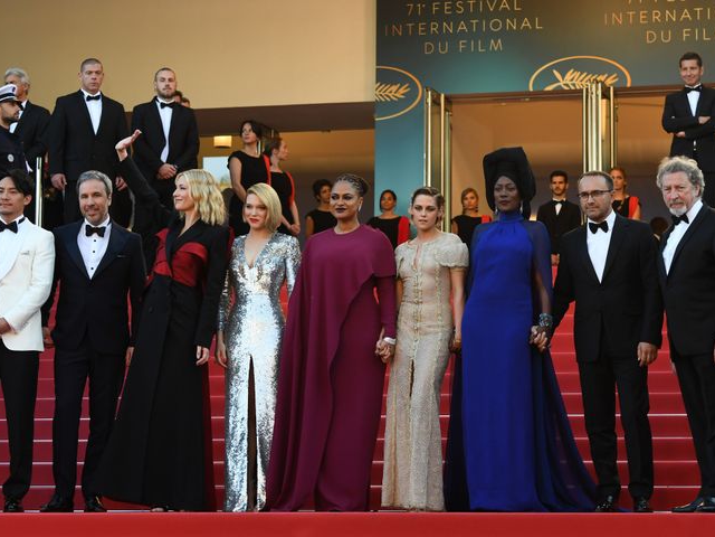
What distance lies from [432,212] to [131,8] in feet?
48.1

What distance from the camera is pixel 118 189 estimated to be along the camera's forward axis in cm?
1614

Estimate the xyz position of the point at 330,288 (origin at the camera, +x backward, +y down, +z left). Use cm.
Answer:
(-1101, 10, 14)

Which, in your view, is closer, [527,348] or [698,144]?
[527,348]

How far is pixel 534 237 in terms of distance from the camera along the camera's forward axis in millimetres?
10851

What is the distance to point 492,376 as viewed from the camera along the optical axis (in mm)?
10665

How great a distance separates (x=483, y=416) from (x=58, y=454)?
214 cm

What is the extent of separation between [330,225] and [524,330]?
10.1m

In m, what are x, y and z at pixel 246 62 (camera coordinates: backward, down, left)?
(-24.63, -2.31, 1.25)

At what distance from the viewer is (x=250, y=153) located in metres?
17.7

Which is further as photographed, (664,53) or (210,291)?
(664,53)

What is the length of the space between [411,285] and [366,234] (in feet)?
1.16

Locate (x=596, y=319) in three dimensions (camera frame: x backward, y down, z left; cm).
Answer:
(-1084, 25, -118)

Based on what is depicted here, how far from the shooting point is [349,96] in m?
24.1

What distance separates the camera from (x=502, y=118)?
89.6 feet

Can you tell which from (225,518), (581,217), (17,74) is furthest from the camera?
(581,217)

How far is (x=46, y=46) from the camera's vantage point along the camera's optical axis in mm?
25265

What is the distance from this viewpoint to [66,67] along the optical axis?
25.1m

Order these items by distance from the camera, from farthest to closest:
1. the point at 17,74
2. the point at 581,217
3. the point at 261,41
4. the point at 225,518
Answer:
the point at 261,41
the point at 581,217
the point at 17,74
the point at 225,518

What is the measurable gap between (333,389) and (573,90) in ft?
41.9

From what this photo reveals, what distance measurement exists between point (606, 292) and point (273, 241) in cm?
174

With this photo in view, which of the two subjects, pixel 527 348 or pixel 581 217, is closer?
pixel 527 348

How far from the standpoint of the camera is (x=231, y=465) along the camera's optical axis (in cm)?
1089
